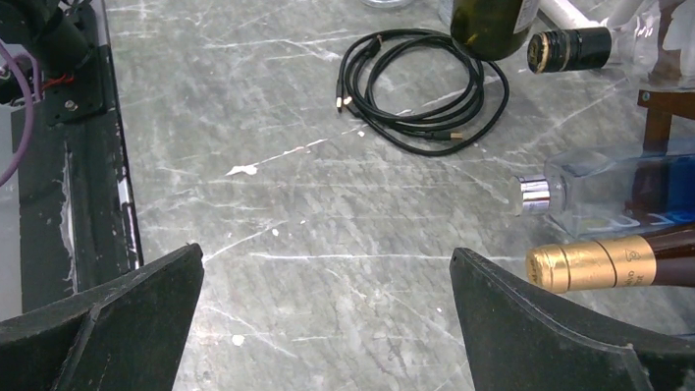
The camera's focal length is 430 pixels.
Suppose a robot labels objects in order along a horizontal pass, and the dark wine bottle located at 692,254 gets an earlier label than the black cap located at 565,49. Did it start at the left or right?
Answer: right
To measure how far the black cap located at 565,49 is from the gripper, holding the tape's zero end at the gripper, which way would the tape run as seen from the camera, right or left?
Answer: right
